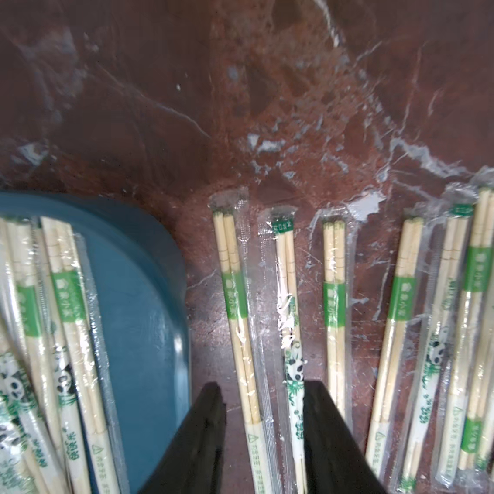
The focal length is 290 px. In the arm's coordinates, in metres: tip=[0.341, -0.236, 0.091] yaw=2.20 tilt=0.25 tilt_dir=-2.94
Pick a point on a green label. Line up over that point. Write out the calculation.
Green label: at (478, 262)
Spot straight below the gripper: (249, 289)
Gap right in the image ~ 0.135 m
Gap up in the image ~ 0.013 m
Image right, in the arm's axes = (cos(yaw), sin(yaw)) = (cos(2.20), sin(2.20)) = (-0.589, 0.808)
Image up, in the arm's axes = (-sin(yaw), cos(yaw)) = (-0.808, -0.589)
Move = gap right * image right + gap up * image up = 0.135 * (-0.589, 0.808) + 0.013 * (-0.808, -0.589) = (-0.090, 0.101) m
New position = tip + move = (0.341, -0.236) + (-0.090, 0.101) = (0.251, -0.135) m
Length of the move = sqrt((-0.090)**2 + 0.101**2) = 0.135 m
Lined up before the move (within 0.02 m)? 0.135 >= 0.02, so no
